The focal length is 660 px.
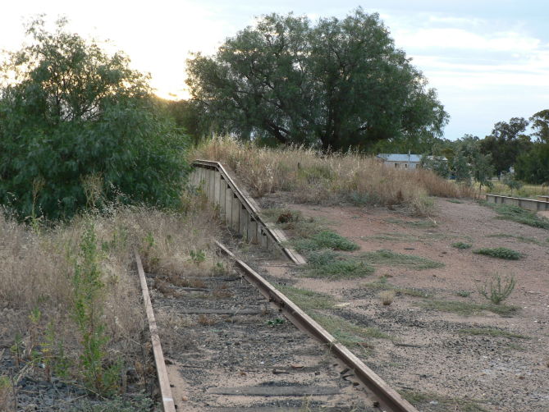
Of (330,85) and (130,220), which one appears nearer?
(130,220)

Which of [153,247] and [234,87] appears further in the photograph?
[234,87]

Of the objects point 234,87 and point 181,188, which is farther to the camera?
point 234,87

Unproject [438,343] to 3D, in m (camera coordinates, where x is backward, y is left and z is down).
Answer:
(-7.03, -1.76, 1.48)

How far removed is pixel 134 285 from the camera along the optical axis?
8851 mm

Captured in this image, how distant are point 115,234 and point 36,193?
447cm

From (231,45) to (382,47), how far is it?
27.4ft

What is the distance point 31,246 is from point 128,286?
181cm

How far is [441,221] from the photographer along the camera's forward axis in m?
16.5

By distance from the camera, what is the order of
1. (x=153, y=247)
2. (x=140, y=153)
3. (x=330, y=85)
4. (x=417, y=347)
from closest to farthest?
(x=417, y=347)
(x=153, y=247)
(x=140, y=153)
(x=330, y=85)

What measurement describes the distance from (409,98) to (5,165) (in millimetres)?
26531

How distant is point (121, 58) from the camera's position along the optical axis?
1554 centimetres

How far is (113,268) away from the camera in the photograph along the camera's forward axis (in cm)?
847

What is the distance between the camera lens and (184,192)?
59.6 ft

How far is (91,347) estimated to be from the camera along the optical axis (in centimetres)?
534

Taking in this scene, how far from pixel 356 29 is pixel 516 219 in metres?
20.8

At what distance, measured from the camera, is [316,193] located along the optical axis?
1749 centimetres

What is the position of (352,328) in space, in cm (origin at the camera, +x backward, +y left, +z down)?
(-742, -88, 139)

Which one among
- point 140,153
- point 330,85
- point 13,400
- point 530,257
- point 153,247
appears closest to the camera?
point 13,400

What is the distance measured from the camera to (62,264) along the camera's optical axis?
302 inches

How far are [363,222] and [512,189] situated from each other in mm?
23259

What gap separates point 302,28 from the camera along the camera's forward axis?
3648 centimetres

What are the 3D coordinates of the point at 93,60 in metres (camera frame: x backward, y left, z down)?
(-15.28, 4.23, -3.39)
